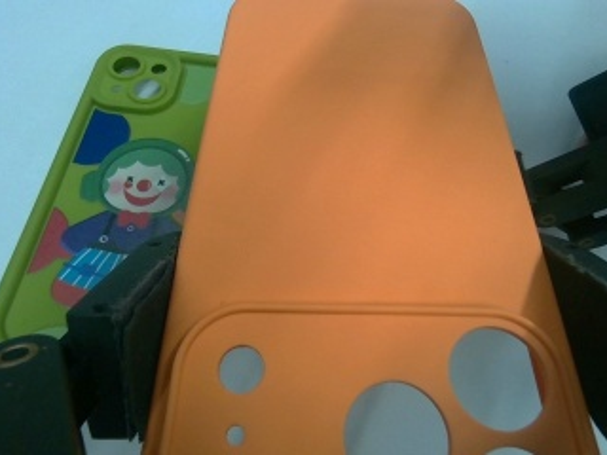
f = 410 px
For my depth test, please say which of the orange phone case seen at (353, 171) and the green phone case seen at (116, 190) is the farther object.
the green phone case
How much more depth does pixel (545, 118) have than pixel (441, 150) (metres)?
roughly 0.132 m
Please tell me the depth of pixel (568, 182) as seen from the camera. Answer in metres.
roughly 0.129 m
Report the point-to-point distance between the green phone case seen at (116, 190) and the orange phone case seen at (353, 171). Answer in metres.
roughly 0.120 m
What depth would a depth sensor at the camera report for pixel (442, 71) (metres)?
roughly 0.101 m
